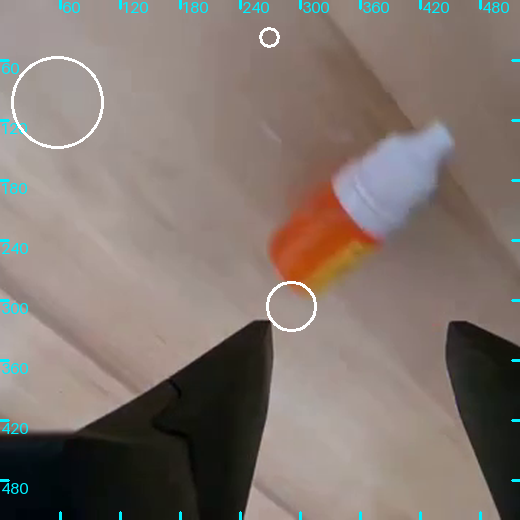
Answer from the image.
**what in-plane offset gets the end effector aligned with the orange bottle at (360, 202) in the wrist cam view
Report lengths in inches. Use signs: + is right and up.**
[+0.0, +1.3]

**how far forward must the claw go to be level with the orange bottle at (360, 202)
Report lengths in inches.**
0.4

